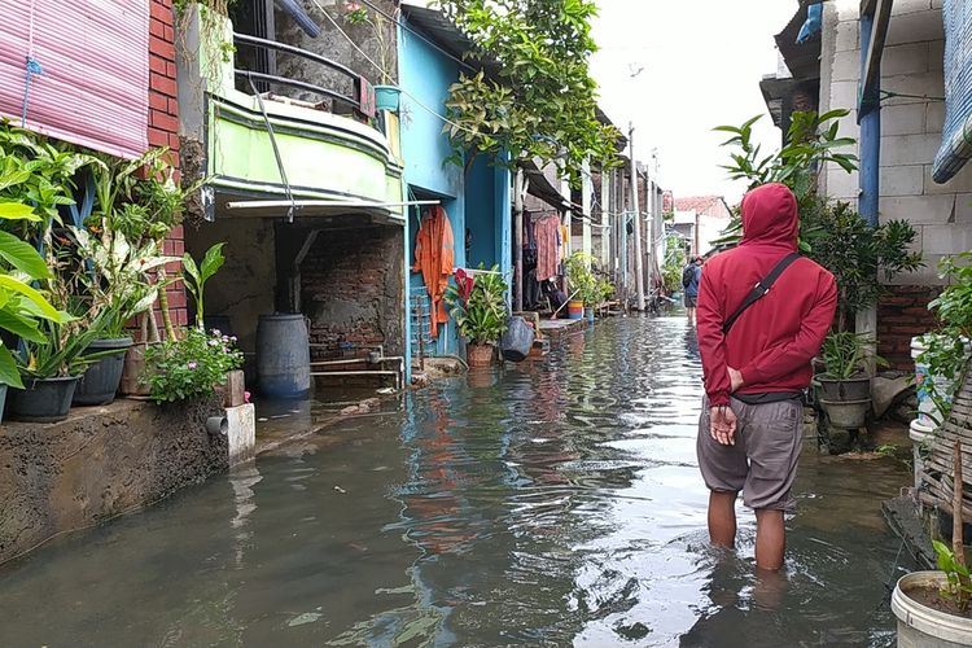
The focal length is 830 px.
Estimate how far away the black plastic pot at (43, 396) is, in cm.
448.8
